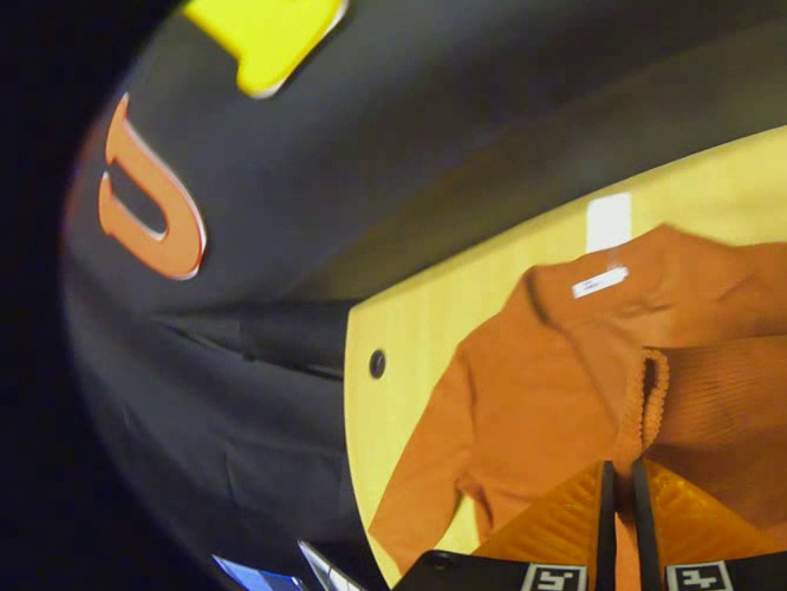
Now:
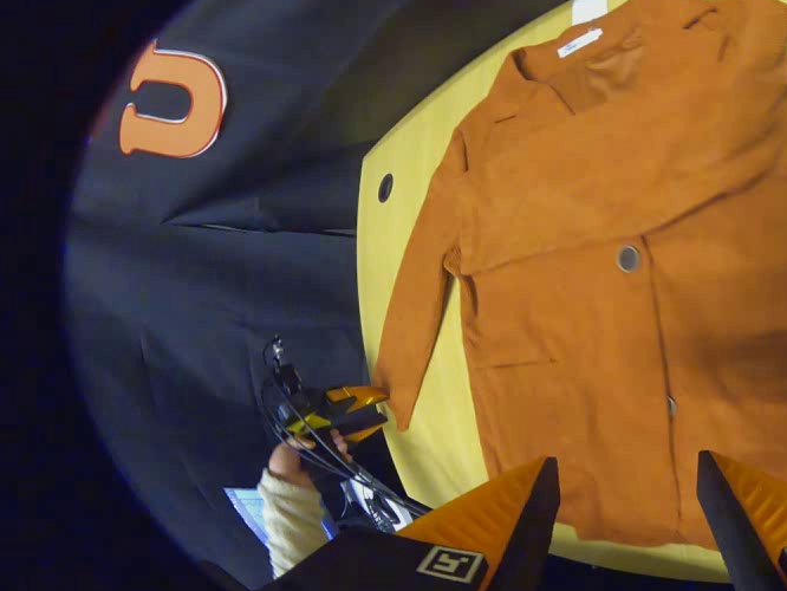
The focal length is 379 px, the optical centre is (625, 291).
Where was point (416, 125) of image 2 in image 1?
[411, 304]
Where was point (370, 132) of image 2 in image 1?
[357, 291]
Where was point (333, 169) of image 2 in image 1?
[316, 312]
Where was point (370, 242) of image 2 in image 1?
[361, 417]
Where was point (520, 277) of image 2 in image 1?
hidden
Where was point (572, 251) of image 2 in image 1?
hidden
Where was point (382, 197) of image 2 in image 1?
[374, 373]
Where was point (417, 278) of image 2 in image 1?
[423, 475]
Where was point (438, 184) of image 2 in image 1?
[443, 398]
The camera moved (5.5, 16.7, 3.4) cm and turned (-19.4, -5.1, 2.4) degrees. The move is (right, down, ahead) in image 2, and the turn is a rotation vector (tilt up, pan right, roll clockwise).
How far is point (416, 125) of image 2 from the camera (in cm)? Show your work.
In image 1: (411, 304)
Lens distortion: too large to triangulate
Depth ≈ 51.1 cm
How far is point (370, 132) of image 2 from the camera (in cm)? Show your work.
In image 1: (357, 291)
Lens distortion: too large to triangulate
Depth ≈ 53.1 cm
